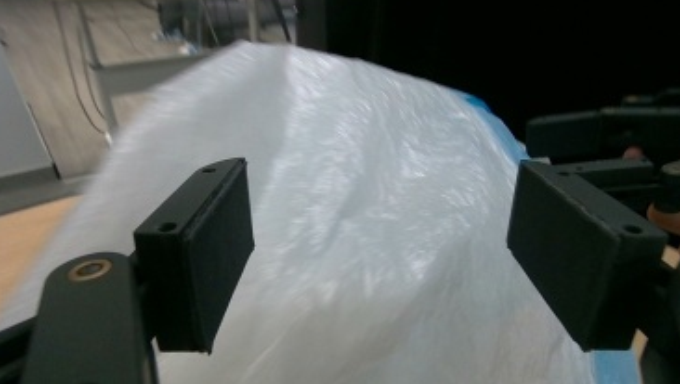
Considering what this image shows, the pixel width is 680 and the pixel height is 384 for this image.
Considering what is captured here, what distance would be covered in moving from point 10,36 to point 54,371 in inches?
173.29

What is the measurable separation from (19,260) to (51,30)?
407.1 cm

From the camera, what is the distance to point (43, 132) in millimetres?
2013

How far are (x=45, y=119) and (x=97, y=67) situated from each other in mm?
696

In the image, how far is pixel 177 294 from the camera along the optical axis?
0.240 feet

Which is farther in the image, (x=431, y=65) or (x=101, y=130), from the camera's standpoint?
(x=101, y=130)

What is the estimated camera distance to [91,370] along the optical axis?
50mm

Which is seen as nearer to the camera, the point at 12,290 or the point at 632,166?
the point at 632,166

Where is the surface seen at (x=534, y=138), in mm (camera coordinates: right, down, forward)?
(117, -33, 237)

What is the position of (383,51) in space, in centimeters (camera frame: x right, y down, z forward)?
(18.3, -58.8, 167.9)

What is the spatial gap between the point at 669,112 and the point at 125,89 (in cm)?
197.7

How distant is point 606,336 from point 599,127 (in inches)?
7.64

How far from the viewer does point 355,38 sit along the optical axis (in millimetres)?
1822

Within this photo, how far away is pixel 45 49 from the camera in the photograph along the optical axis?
3107mm

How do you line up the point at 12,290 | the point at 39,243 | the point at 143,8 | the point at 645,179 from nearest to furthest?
the point at 645,179, the point at 12,290, the point at 39,243, the point at 143,8

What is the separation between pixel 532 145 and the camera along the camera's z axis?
0.785 feet

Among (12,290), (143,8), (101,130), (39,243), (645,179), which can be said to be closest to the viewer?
(645,179)

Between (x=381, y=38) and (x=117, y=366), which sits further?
(x=381, y=38)

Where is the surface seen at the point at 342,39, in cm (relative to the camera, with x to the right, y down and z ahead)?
(1.5, -69.3, 184.3)

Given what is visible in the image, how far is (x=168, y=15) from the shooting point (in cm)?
352.2

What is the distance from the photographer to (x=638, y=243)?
0.067m

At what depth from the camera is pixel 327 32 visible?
1821mm

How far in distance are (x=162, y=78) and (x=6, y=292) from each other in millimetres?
1674
